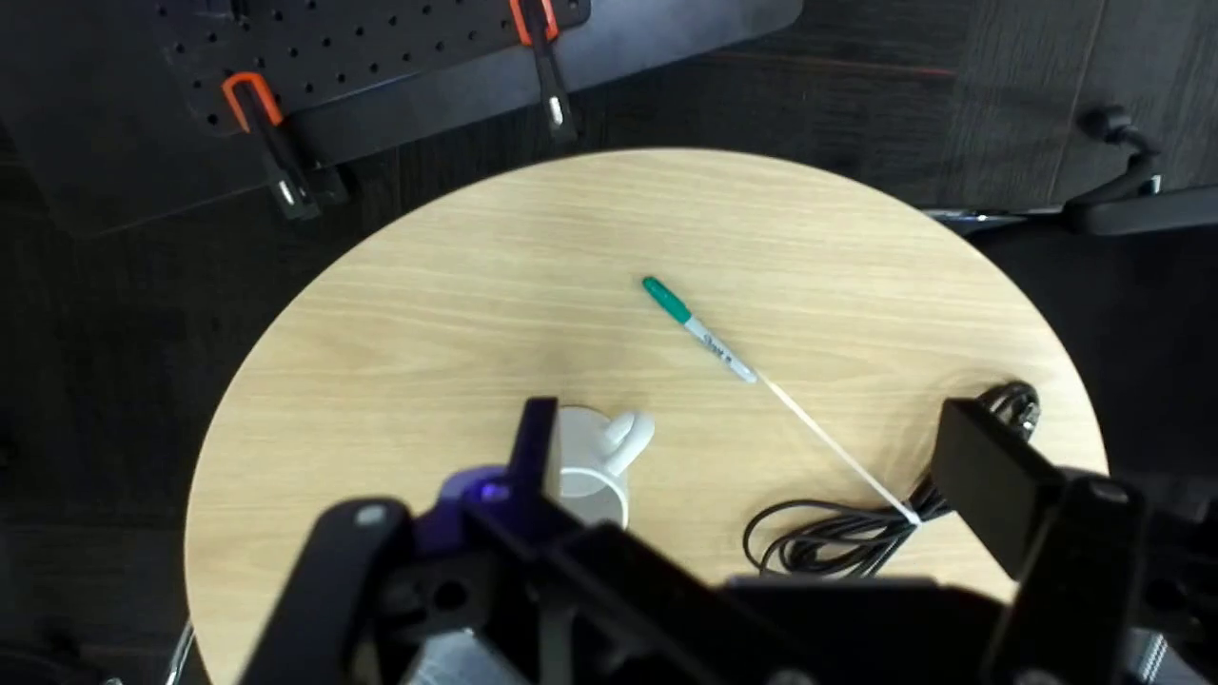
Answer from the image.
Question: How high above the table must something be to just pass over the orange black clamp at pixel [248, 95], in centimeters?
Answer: 3.1

